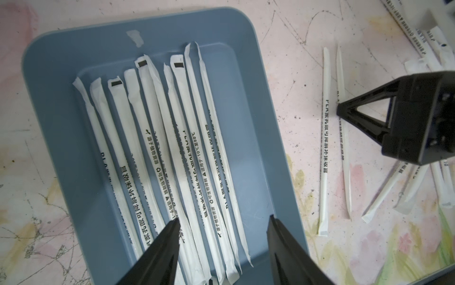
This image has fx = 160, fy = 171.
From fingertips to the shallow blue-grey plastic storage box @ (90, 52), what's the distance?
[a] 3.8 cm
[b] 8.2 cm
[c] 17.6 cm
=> [c] 17.6 cm
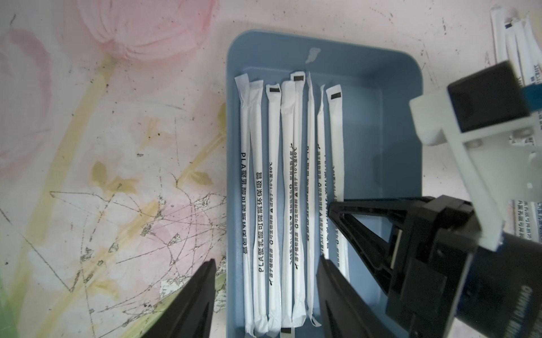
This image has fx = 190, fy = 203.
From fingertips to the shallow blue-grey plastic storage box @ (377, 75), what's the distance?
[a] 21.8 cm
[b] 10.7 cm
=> [a] 21.8 cm
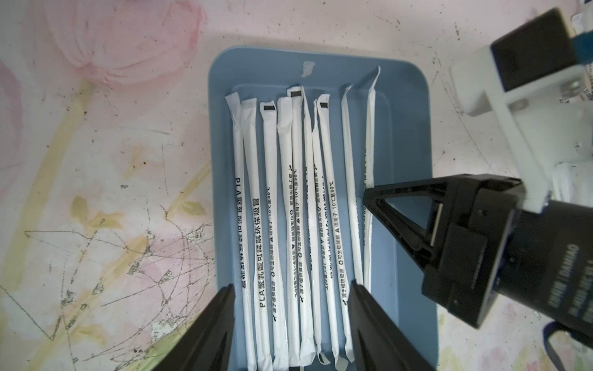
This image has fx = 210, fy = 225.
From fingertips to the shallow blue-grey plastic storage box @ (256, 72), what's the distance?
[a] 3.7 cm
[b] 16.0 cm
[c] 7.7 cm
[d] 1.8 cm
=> [b] 16.0 cm
